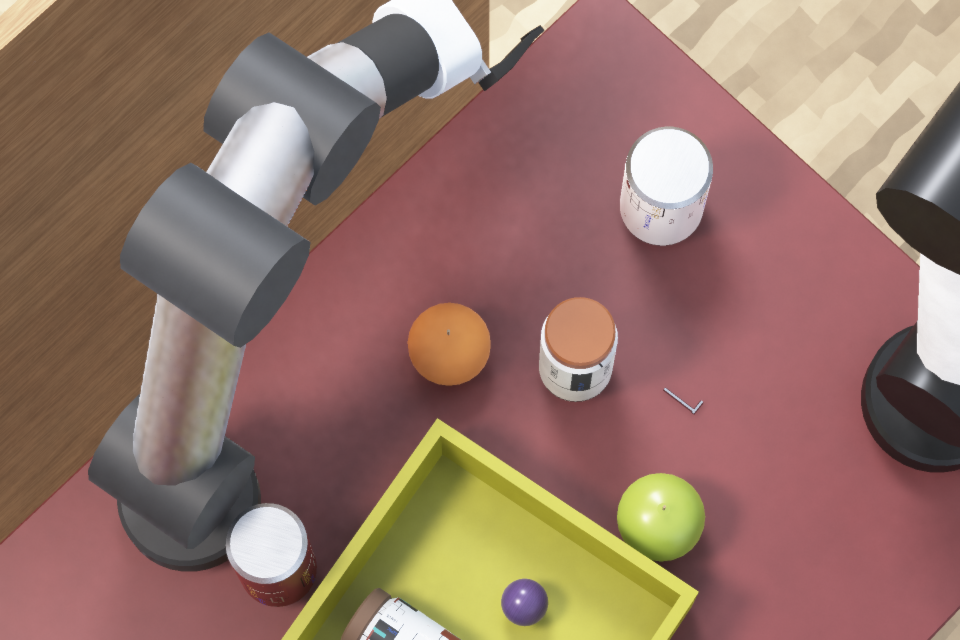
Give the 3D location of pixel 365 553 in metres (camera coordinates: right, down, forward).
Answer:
(-0.096, 0.196, 2.097)

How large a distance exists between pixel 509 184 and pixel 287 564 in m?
0.424

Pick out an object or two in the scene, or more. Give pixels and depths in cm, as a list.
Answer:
- jar (577, 349): 206.0 cm
- can (271, 554): 201.2 cm

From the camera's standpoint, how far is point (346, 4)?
230.4 cm

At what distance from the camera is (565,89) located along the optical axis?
2251 millimetres

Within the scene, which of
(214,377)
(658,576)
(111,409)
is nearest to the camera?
(214,377)

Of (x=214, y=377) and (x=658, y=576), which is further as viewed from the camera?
(x=658, y=576)

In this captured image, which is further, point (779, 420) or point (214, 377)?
point (779, 420)

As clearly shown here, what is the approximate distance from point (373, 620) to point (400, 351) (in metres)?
0.254

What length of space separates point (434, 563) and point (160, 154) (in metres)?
0.440

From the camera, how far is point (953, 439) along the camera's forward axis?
2.042 meters

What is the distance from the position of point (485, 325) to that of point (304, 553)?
0.269m

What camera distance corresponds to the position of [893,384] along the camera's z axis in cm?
202.4

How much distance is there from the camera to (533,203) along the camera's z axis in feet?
7.287

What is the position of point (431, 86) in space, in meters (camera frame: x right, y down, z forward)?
(-0.038, -0.185, 1.980)

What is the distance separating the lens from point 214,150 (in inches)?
91.35

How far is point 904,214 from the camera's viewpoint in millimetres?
1707

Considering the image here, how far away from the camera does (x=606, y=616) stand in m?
2.117
